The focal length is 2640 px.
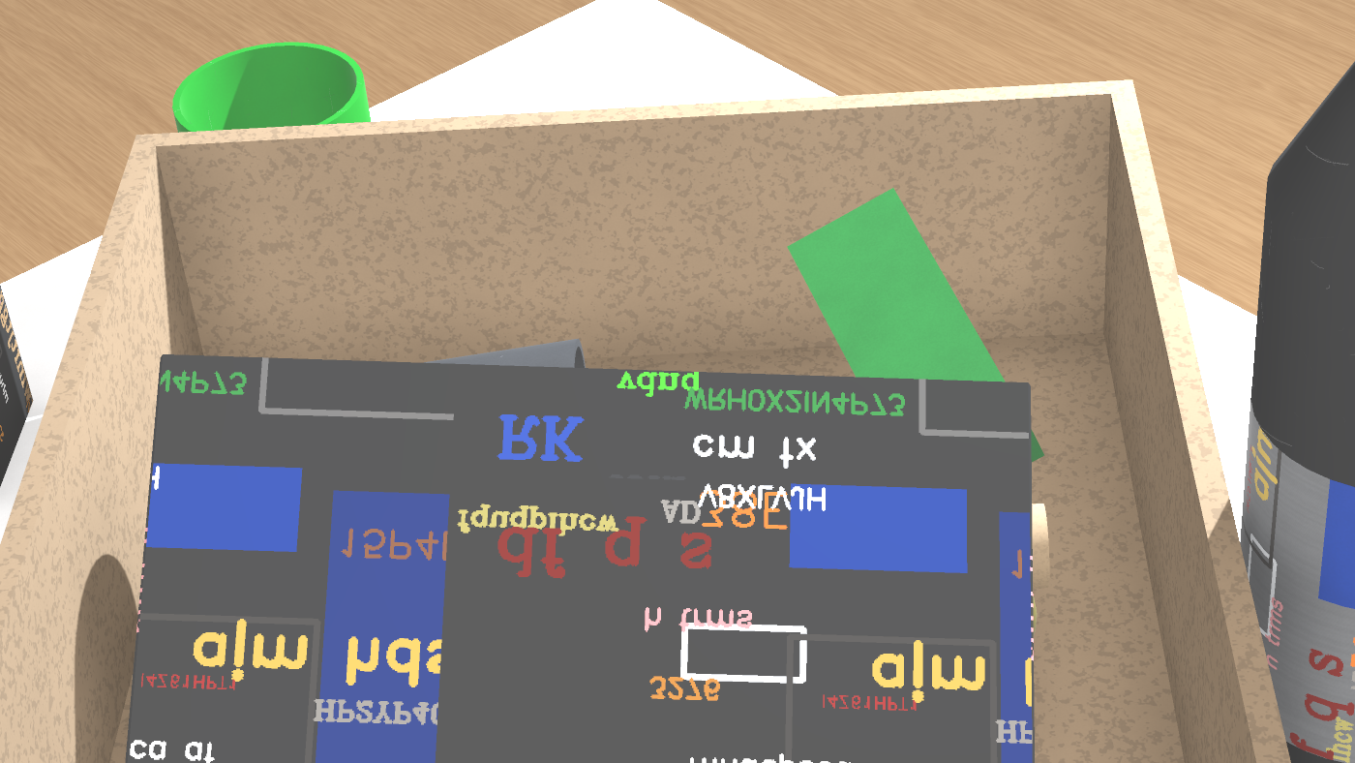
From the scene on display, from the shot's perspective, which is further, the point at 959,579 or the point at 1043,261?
the point at 1043,261

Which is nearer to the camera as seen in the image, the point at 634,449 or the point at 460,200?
the point at 634,449

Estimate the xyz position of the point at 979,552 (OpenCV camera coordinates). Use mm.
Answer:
(88, 50, 770)

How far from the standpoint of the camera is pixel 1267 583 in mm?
836

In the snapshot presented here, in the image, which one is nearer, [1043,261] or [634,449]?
[634,449]

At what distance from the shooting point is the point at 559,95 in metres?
1.296

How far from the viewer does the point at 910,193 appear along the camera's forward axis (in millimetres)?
1065

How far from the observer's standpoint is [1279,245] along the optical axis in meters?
0.767

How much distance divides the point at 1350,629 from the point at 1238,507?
0.654ft

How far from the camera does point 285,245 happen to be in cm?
108.6

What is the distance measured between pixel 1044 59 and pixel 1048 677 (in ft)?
6.301

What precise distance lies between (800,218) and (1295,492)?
31.9 cm

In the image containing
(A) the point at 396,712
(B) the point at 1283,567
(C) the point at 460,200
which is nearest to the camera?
(A) the point at 396,712

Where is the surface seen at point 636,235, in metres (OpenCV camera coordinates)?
(-0.017, -0.060, 1.080)

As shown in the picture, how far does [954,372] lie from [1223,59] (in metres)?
1.906

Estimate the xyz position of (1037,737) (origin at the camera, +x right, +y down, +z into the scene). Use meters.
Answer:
(0.126, 0.125, 0.924)

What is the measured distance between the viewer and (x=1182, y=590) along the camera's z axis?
0.893m

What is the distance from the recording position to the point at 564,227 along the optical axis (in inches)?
42.44

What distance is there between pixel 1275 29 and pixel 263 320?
191.7cm

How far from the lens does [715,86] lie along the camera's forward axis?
1292 millimetres

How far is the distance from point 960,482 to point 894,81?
204.3 centimetres

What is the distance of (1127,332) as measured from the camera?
40.16 inches

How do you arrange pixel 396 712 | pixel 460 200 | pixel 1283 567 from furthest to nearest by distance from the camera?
1. pixel 460 200
2. pixel 1283 567
3. pixel 396 712
